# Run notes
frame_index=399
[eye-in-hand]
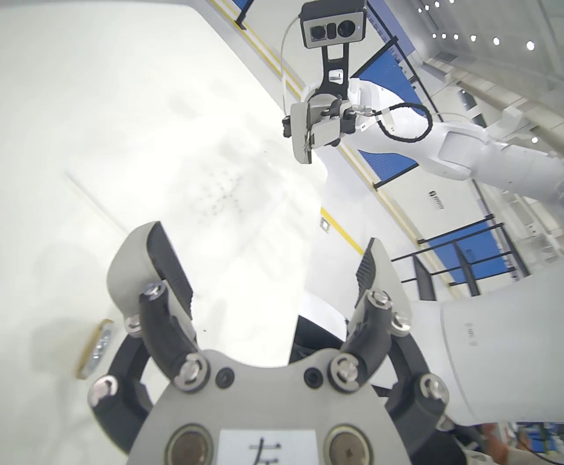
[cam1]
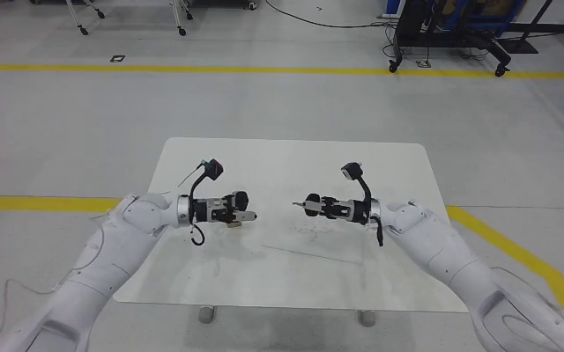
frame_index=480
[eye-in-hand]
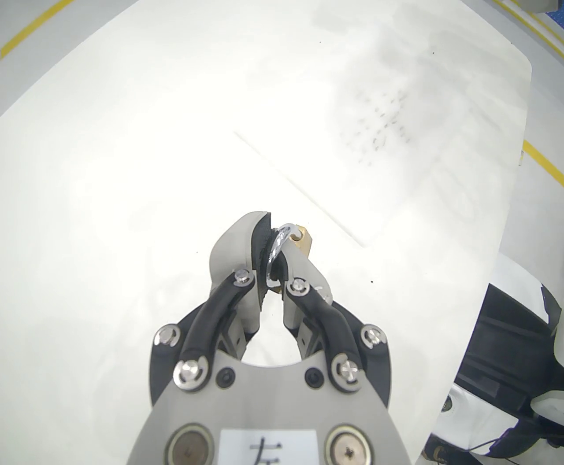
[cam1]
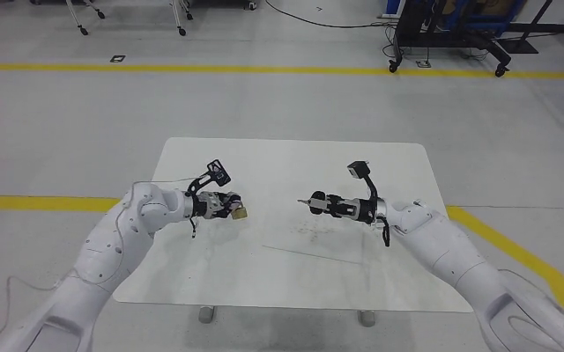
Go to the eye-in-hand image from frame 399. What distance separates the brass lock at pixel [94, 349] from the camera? 6.9 inches
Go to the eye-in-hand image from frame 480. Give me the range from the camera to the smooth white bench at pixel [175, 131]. 9.0 inches
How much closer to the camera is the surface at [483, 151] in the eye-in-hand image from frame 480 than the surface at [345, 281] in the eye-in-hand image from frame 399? 69.1 inches
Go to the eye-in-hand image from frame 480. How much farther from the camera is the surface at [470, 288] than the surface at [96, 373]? 2.8 inches
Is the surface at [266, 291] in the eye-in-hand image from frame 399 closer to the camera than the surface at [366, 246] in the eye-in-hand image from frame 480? no
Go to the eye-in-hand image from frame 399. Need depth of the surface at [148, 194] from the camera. 10.2 inches
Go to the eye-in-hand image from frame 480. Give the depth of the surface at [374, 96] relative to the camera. 10.7 inches
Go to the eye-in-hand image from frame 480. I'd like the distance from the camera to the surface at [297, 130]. 9.7 inches
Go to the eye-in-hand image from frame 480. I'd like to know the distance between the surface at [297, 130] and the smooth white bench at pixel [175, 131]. 5.4 inches
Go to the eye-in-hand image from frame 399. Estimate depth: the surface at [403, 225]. 158.2 inches
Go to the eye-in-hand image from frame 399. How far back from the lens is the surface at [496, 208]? 129.0 inches
